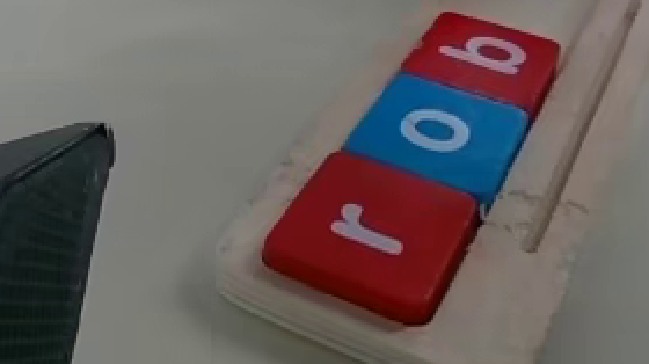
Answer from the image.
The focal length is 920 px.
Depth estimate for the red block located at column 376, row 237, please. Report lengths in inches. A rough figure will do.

approximately 7 in

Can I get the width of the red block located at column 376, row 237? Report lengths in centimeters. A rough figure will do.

approximately 3 cm

